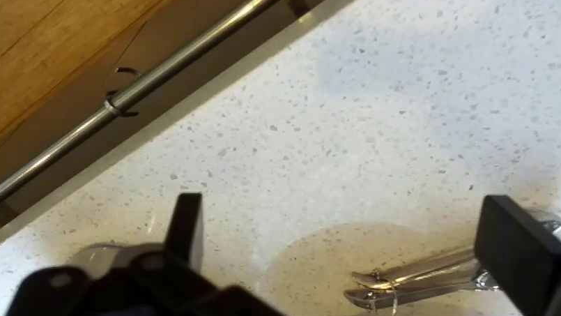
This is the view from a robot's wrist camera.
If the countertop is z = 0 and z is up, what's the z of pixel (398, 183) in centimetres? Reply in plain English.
Relative to the countertop, the height of pixel (398, 183) is 0.0 centimetres.
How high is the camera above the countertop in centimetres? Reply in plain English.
The camera is 27.8 centimetres above the countertop.
